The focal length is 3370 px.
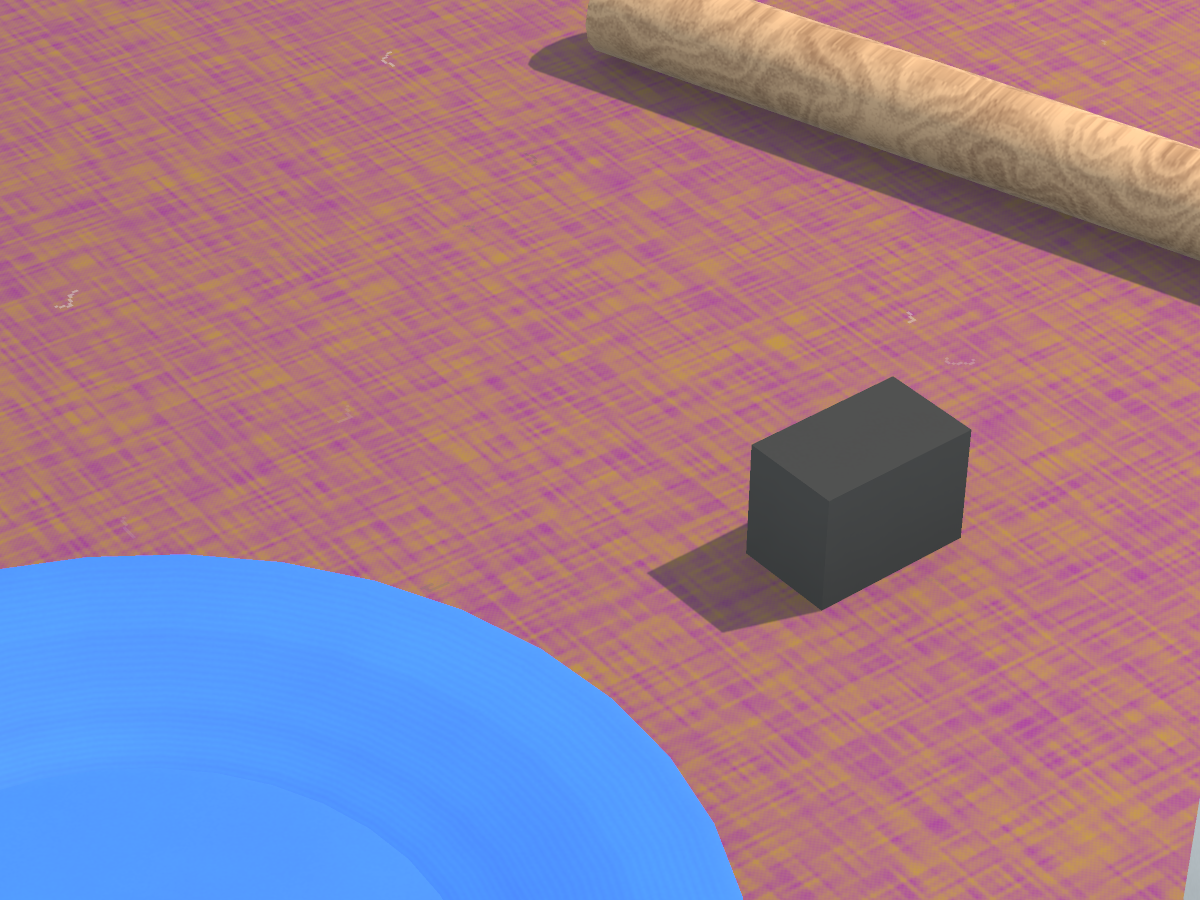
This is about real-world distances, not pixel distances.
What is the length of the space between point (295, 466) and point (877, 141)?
0.183 meters

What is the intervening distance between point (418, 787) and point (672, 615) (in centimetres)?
8.0

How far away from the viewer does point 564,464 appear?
73.7 cm

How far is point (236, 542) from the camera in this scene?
2.341ft

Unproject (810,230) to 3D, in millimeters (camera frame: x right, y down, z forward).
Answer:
(51, -53, 812)

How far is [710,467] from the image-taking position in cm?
73.7

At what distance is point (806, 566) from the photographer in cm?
69.6

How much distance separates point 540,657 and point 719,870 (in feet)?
0.222

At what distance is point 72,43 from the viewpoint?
87.9 cm

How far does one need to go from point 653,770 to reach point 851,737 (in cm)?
5.3

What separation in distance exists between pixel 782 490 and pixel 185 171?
0.210 m

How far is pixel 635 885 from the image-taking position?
613 millimetres

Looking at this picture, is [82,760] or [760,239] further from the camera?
[760,239]

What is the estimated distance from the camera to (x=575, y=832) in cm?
62.6

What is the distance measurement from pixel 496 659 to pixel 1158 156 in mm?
232

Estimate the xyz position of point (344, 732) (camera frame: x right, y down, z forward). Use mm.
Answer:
(-49, 55, 652)

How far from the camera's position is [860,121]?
829mm

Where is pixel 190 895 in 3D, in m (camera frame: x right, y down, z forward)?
(-0.076, 0.082, 0.623)

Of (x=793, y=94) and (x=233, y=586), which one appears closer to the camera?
(x=233, y=586)

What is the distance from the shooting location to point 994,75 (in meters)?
0.872
